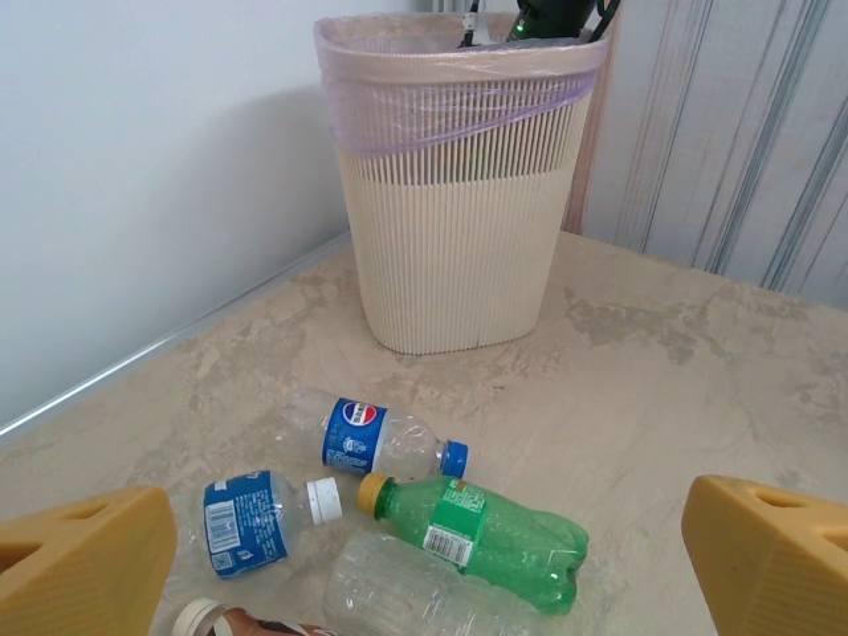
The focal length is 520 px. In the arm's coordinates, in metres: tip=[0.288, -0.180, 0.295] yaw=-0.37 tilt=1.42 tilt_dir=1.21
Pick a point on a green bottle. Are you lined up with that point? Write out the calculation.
Green bottle: at (492, 524)
Where the gripper would land, going straight down: below the image
Gap right in the image ≈ 0.040 m
Gap up in the image ≈ 0.141 m
Image right, in the arm's axes = (cos(yaw), sin(yaw)) = (cos(-0.37), sin(-0.37)) = (0.932, -0.362)
Image up, in the arm's axes = (-sin(yaw), cos(yaw)) = (0.362, 0.932)
Move = gap right × image right + gap up × image up = 0.040 × (0.932, -0.362) + 0.141 × (0.362, 0.932) = (0.088, 0.117) m
New position = tip + move = (0.288, -0.180) + (0.088, 0.117) = (0.376, -0.063) m
Length of the move = √(0.088² + 0.117²) = 0.146 m
Lined up (within 0.02 m)? 0.146 ≥ 0.02, so no
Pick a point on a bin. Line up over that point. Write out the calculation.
Bin: at (456, 252)
Where the gripper would land, going straight down: below the image
Gap right in the image ≈ 0.027 m
Gap up in the image ≈ 0.373 m
Image right, in the arm's axes = (cos(yaw), sin(yaw)) = (cos(-0.37), sin(-0.37)) = (0.932, -0.362)
Image up, in the arm's axes = (-sin(yaw), cos(yaw)) = (0.362, 0.932)
Move = gap right × image right + gap up × image up = 0.027 × (0.932, -0.362) + 0.373 × (0.362, 0.932) = (0.160, 0.338) m
New position = tip + move = (0.288, -0.180) + (0.160, 0.338) = (0.448, 0.158) m
Length of the move = √(0.160² + 0.338²) = 0.374 m
Lined up to begin with (within 0.02 m)? 0.374 ≥ 0.02, so no
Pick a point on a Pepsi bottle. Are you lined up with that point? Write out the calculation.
Pepsi bottle: at (378, 437)
Where the gripper would land, going straight down: below the image
Gap right in the image ≈ -0.041 m
Gap up in the image ≈ 0.219 m
Image right, in the arm's axes = (cos(yaw), sin(yaw)) = (cos(-0.37), sin(-0.37)) = (0.932, -0.362)
Image up, in the arm's axes = (-sin(yaw), cos(yaw)) = (0.362, 0.932)
Move = gap right × image right + gap up × image up = -0.041 × (0.932, -0.362) + 0.219 × (0.362, 0.932) = (0.041, 0.219) m
New position = tip + move = (0.288, -0.180) + (0.041, 0.219) = (0.329, 0.039) m
Length of the move = √(0.041² + 0.219²) = 0.223 m
Lined up (within 0.02 m)? 0.223 ≥ 0.02, so no
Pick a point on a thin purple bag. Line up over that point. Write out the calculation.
Thin purple bag: at (451, 101)
Where the gripper would land, going straight down: below the image
Gap right in the image ≈ 0.020 m
Gap up in the image ≈ 0.355 m
Image right, in the arm's axes = (cos(yaw), sin(yaw)) = (cos(-0.37), sin(-0.37)) = (0.932, -0.362)
Image up, in the arm's axes = (-sin(yaw), cos(yaw)) = (0.362, 0.932)
Move = gap right × image right + gap up × image up = 0.020 × (0.932, -0.362) + 0.355 × (0.362, 0.932) = (0.147, 0.324) m
New position = tip + move = (0.288, -0.180) + (0.147, 0.324) = (0.435, 0.144) m
Length of the move = √(0.147² + 0.324²) = 0.356 m
Lined up to begin with (within 0.02 m)? 0.356 ≥ 0.02, so no
